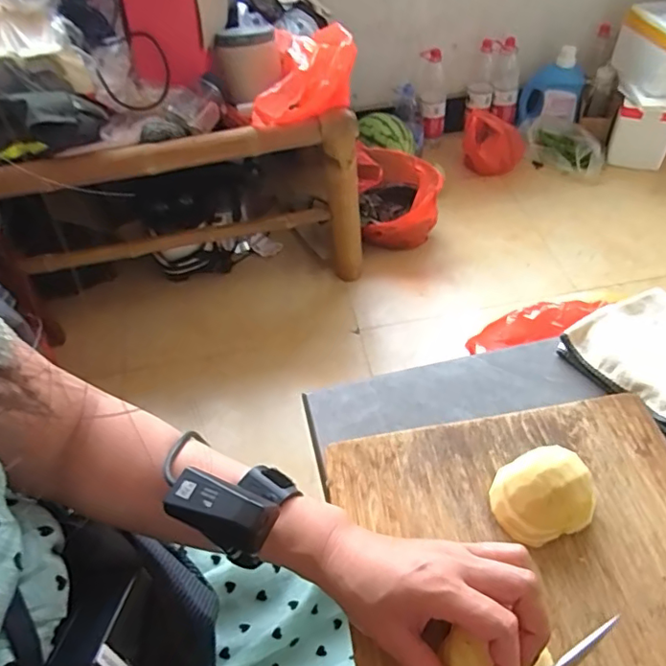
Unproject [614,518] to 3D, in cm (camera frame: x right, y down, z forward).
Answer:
(21.0, 13.9, 39.7)

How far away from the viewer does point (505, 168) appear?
1.712 metres

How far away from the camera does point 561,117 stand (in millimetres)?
1740

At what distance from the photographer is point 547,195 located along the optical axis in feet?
5.489

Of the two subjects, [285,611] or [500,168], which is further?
[500,168]

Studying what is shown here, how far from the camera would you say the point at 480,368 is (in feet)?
1.737

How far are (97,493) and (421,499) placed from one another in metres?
0.237

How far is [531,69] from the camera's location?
5.667 ft

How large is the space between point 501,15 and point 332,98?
0.796 metres

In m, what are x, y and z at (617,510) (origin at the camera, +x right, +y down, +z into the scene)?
(0.215, 0.134, 0.402)

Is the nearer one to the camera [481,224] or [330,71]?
[330,71]

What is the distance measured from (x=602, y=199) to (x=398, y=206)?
23.69 inches

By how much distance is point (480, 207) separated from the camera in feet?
5.612

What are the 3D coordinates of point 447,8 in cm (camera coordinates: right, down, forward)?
(32.6, -92.3, 161.2)

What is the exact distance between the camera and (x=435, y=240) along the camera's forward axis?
158.4cm

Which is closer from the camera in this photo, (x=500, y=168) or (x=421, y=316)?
(x=421, y=316)

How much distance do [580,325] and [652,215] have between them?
126.5 cm

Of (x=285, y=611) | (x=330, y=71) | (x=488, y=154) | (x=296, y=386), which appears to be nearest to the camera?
(x=285, y=611)

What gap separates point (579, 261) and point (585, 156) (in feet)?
1.403

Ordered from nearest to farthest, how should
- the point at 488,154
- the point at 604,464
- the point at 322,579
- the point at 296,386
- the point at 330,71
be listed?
the point at 322,579
the point at 604,464
the point at 330,71
the point at 296,386
the point at 488,154

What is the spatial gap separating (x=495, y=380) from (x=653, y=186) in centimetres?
147.4

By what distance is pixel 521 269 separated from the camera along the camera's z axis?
1463 millimetres

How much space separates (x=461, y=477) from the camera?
0.431 metres
